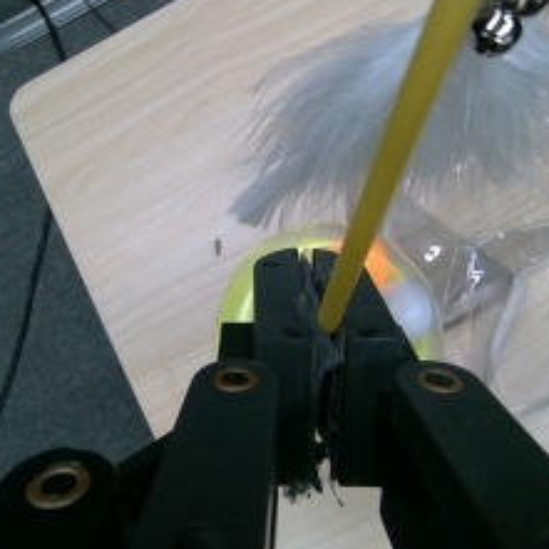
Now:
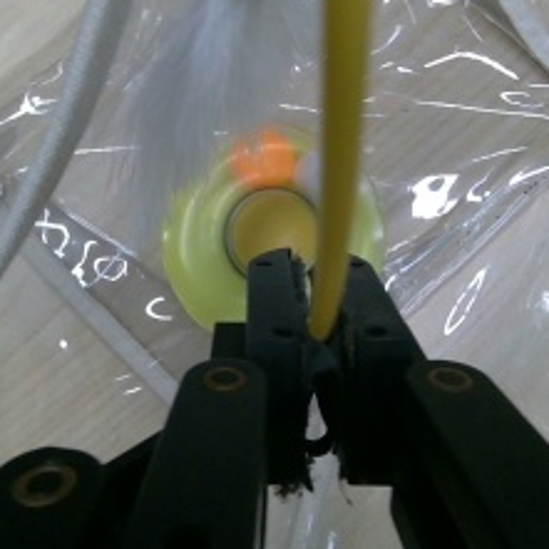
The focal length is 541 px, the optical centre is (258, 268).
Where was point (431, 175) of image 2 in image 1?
out of view
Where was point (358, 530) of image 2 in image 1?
[518, 389]
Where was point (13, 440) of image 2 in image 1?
hidden
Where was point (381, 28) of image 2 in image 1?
out of view
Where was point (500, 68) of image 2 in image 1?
out of view
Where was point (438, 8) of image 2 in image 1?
out of view
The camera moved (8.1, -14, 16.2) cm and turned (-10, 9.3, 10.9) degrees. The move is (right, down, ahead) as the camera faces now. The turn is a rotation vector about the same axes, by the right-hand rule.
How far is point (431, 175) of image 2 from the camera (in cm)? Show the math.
Same point in image 1: out of view, so can't triangulate
Estimated depth: about 25.8 cm
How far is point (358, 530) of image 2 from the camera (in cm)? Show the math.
Same point in image 1: (518, 389)
Lens distortion: small
Without the rotation = (518, 389) rotated by (10, -9.3, -10.9) degrees = (422, 249)
Disparity in y = 249 - 530 = -281 px
Pixels from centre = 249 - 268 = -19 px
Depth = (focal length * move down - pixels from centre * move ahead) / disparity = (541 * (-14) - (-19) * 16.2) / (-281) = (-7574 - (-307.8)) / (-281) = -7266.2 / (-281) = 25.9 cm
